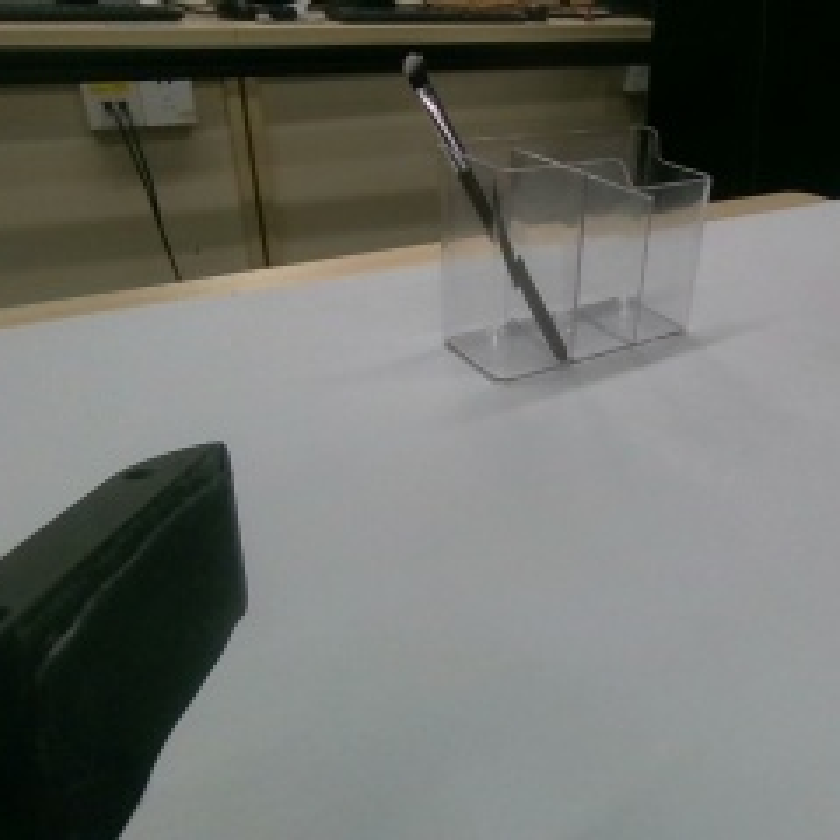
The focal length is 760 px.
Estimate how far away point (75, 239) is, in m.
1.30
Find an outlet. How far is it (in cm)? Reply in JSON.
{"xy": [155, 99], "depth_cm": 126.4}
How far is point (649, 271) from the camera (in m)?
0.38
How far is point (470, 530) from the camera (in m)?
0.27
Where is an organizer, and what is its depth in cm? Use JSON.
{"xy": [600, 204], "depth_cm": 34.4}
